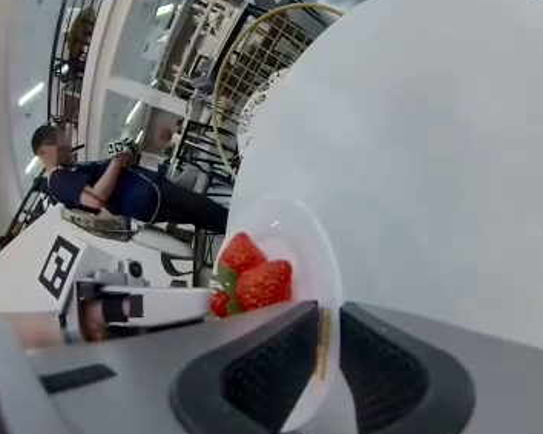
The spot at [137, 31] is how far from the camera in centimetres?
361 cm
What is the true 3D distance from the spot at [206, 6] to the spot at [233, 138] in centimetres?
254 cm
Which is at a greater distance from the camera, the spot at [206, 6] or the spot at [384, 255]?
The spot at [206, 6]
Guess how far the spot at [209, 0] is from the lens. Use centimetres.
292 cm
